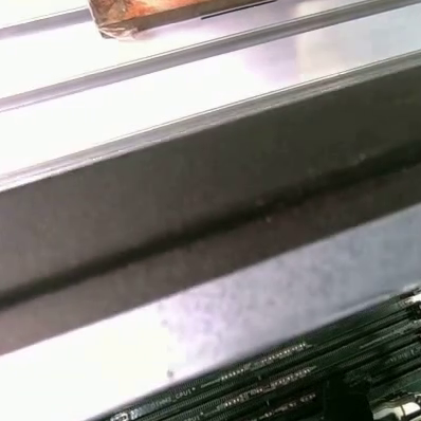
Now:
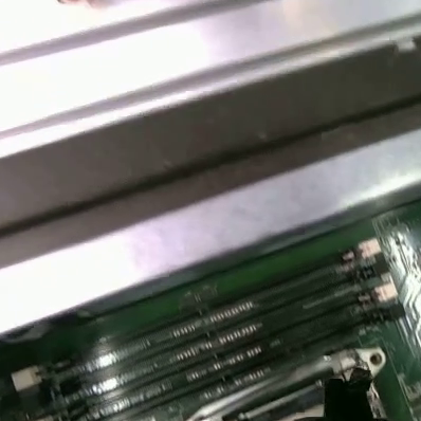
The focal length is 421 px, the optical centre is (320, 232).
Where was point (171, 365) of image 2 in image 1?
[219, 413]
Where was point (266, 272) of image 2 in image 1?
hidden
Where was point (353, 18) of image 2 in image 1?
[396, 46]
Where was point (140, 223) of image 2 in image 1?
[328, 239]
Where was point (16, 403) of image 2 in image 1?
out of view
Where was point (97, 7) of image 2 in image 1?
[140, 41]
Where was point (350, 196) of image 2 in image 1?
out of view
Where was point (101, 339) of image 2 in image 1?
hidden
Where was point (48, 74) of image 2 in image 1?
[90, 106]
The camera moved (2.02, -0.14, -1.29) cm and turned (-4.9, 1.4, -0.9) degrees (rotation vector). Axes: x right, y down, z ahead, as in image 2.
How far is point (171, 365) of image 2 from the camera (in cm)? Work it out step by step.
Same point in image 1: (219, 413)
Lens distortion: small
Without the rotation = (219, 413) rotated by (4.9, -1.4, 0.9) degrees = (209, 371)
Parallax in x = 209 - 171 = 38 px
Pixels from centre = 209 - 320 = -111 px
Depth = (focal length · move right - pixels from centre · move ahead) / parallax = (421 · 2.02 - (-111) · (-1.29)) / 38 = (850.42 - 143.19) / 38 = 707.23 / 38 = 18.6 cm
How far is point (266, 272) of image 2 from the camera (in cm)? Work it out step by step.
Same point in image 1: hidden, so can't triangulate
Estimated depth ≈ 19.6 cm
